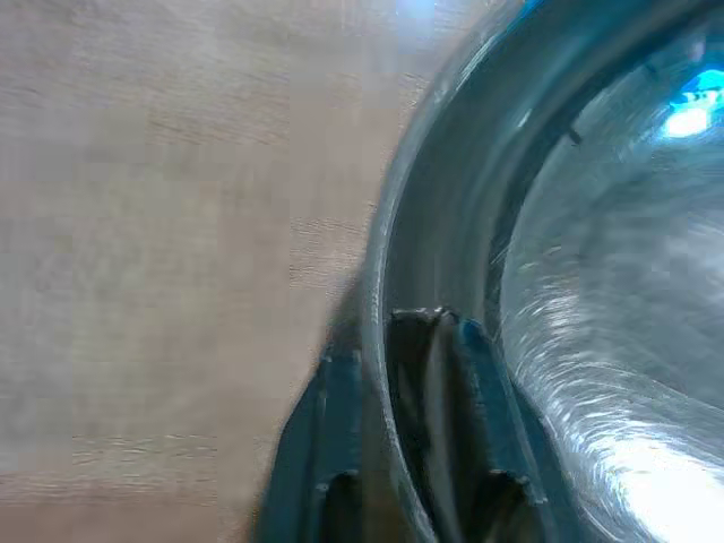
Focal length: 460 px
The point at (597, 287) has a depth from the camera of 13 cm.
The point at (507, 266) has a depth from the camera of 13 cm.
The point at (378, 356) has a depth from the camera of 10 cm.
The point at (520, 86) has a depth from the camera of 13 cm.
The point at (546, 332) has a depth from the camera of 13 cm.
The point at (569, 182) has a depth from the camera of 14 cm.
